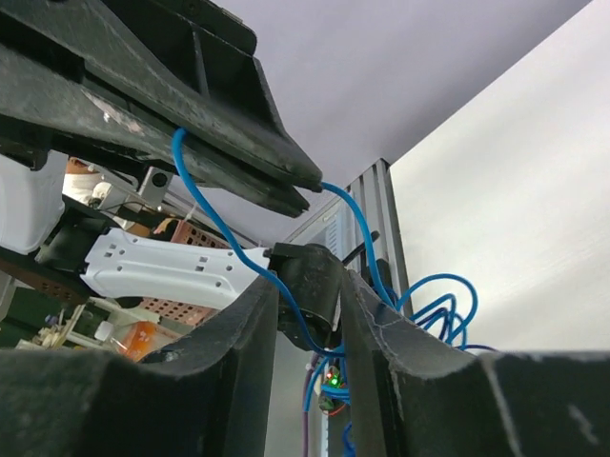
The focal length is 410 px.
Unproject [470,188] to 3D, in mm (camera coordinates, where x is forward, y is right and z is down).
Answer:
(457, 185, -45)

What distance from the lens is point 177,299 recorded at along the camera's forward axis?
411 mm

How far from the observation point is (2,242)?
15.32 inches

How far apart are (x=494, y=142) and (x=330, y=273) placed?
0.251m

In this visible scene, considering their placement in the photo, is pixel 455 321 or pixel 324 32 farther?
pixel 324 32

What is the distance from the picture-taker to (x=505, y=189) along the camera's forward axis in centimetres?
41.5

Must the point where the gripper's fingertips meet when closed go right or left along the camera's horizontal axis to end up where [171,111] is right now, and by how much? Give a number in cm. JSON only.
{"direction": "left", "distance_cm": 3.3}

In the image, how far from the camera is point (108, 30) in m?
0.101

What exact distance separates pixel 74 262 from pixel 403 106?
0.471 metres

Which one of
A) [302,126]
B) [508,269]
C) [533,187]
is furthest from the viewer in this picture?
[302,126]

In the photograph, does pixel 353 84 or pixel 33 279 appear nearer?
pixel 33 279

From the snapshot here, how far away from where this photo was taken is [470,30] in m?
0.526

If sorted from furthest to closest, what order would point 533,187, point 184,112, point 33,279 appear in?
point 33,279 → point 533,187 → point 184,112

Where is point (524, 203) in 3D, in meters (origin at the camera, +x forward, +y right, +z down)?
(0.387, 0.210, -0.024)

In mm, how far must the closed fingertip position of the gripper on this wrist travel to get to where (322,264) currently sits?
239

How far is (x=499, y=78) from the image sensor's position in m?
0.519

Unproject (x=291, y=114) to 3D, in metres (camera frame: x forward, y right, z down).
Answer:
(0.621, -0.020, -0.171)

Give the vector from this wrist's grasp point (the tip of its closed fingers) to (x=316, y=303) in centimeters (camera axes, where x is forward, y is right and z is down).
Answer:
(21.5, 1.0, 4.9)

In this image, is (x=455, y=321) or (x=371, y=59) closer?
(x=455, y=321)

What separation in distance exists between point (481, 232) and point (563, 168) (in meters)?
0.092

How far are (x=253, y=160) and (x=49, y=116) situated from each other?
59mm

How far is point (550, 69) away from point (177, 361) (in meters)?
0.521

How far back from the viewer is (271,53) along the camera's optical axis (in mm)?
562

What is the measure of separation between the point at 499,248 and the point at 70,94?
373mm

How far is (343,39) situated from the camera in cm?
54.3

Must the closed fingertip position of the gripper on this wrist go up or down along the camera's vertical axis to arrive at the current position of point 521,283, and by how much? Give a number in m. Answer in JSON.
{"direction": "down", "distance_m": 0.030}

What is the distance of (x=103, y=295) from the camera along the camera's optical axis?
431mm
